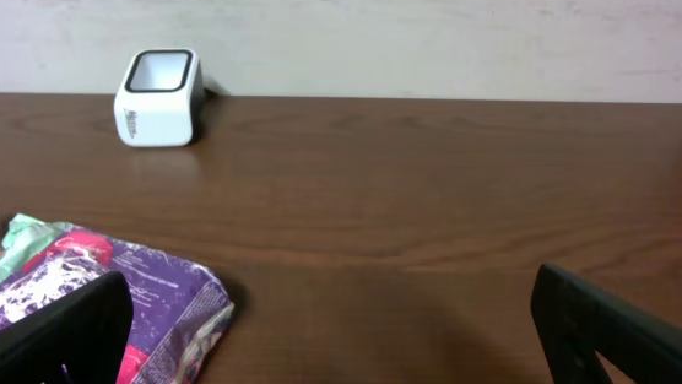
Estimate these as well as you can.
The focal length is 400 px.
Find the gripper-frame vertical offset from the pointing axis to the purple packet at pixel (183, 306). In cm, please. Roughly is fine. 9 centimetres down.
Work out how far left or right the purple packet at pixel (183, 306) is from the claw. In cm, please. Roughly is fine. 8 centimetres to the left.
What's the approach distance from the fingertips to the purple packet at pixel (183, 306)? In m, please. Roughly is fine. 0.09 metres.
